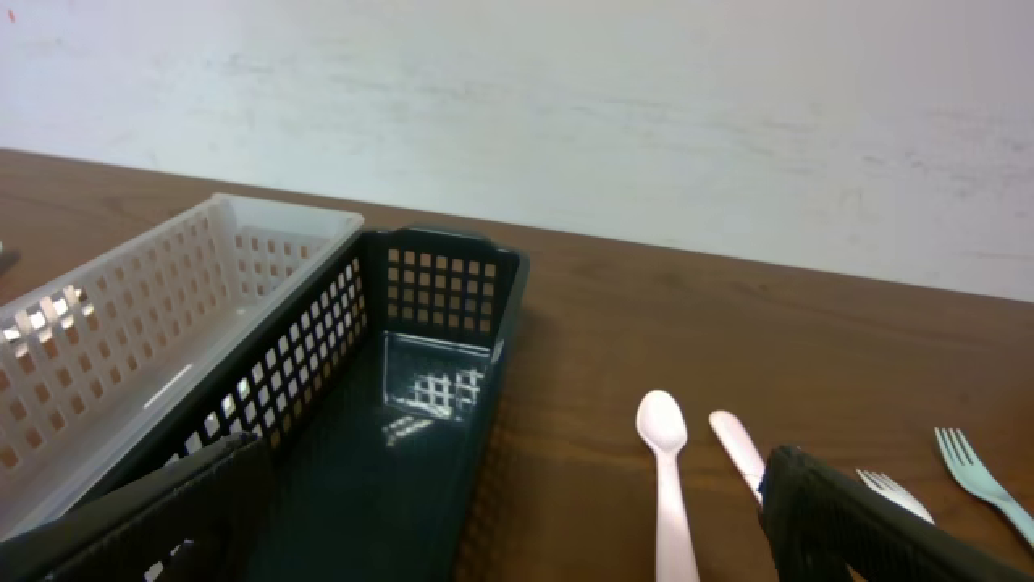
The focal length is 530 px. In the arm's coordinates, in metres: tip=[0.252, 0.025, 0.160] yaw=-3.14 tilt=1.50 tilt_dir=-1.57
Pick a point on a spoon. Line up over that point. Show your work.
Spoon: at (658, 417)
Where the gripper would land: below the image
Error right in the image ~ 0.103 m
Error up in the image ~ 0.203 m
Image right, in the arm's axes = (cos(yaw), sin(yaw)) = (cos(-3.14), sin(-3.14)) = (-1.000, -0.002)
Image up, in the arm's axes = (-sin(yaw), cos(yaw)) = (0.002, -1.000)
Move = error right * image right + error up * image up = 0.103 * (-1.000, -0.002) + 0.203 * (0.002, -1.000) = (-0.103, -0.203) m
New position = tip + move = (0.252, 0.025) + (-0.103, -0.203) = (0.149, -0.178) m
Length of the move = sqrt((-0.103)**2 + (-0.203)**2) = 0.228 m
Lined up before moving (within 0.02 m)? 0.228 >= 0.02, so no
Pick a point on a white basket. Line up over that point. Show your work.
White basket: at (123, 330)
Where the gripper would land: below the image
Error right in the image ~ -0.235 m
Error up in the image ~ 0.197 m
Image right, in the arm's axes = (cos(yaw), sin(yaw)) = (cos(-3.14), sin(-3.14)) = (-1.000, -0.002)
Image up, in the arm's axes = (-sin(yaw), cos(yaw)) = (0.002, -1.000)
Move = error right * image right + error up * image up = -0.235 * (-1.000, -0.002) + 0.197 * (0.002, -1.000) = (0.235, -0.197) m
New position = tip + move = (0.252, 0.025) + (0.235, -0.197) = (0.487, -0.172) m
Length of the move = sqrt(0.235**2 + (-0.197)**2) = 0.307 m
Lined up before moving (within 0.02 m)? 0.307 >= 0.02, so no
